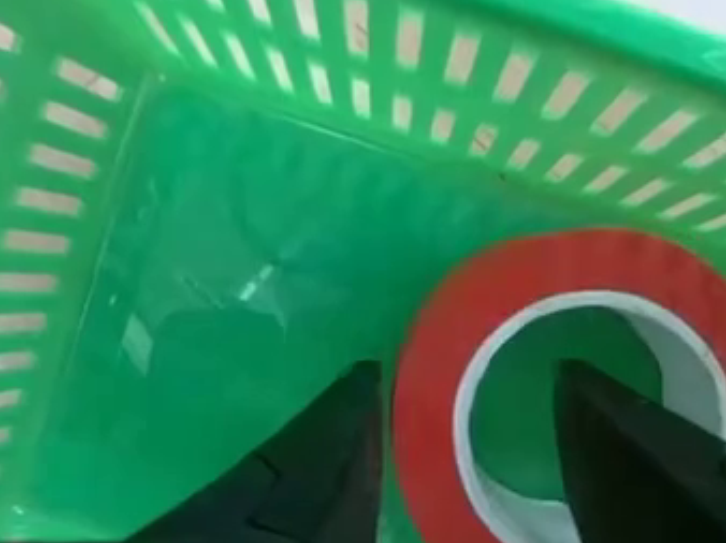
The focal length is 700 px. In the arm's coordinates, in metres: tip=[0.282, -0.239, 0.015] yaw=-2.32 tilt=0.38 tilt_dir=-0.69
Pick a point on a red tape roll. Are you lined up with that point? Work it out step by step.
Red tape roll: at (619, 269)
Going straight down, the gripper lands at: (485, 399)
Offset right in the image: about 0.021 m
Offset up in the image: about 0.020 m
Image right, in the arm's axes = (cos(yaw), sin(yaw)) = (cos(-2.32), sin(-2.32)) = (-0.681, -0.732)
Image up, in the arm's axes = (-sin(yaw), cos(yaw)) = (0.732, -0.681)
Move = offset right * image right + offset up * image up = 0.021 * (-0.681, -0.732) + 0.020 * (0.732, -0.681) = (0.000, -0.029) m
Goal = tip + move = (0.282, -0.239) + (0.000, -0.029) = (0.282, -0.268) m
Length of the move = sqrt(0.000^2 + (-0.029)^2) = 0.029 m
Lined up (within 0.02 m)? 0.029 >= 0.02, so no
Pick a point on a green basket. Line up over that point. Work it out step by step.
Green basket: at (151, 125)
Going straight down, the gripper lands at: (485, 399)
Offset right in the image: about -0.062 m
Offset up in the image: about 0.048 m
Image right, in the arm's axes = (cos(yaw), sin(yaw)) = (cos(-2.32), sin(-2.32)) = (-0.681, -0.732)
Image up, in the arm's axes = (-sin(yaw), cos(yaw)) = (0.732, -0.681)
Move = offset right * image right + offset up * image up = -0.062 * (-0.681, -0.732) + 0.048 * (0.732, -0.681) = (0.077, 0.013) m
Goal = tip + move = (0.282, -0.239) + (0.077, 0.013) = (0.359, -0.226) m
Length of the move = sqrt(0.077^2 + 0.013^2) = 0.078 m
Lined up before moving (within 0.02 m)? 0.078 >= 0.02, so no
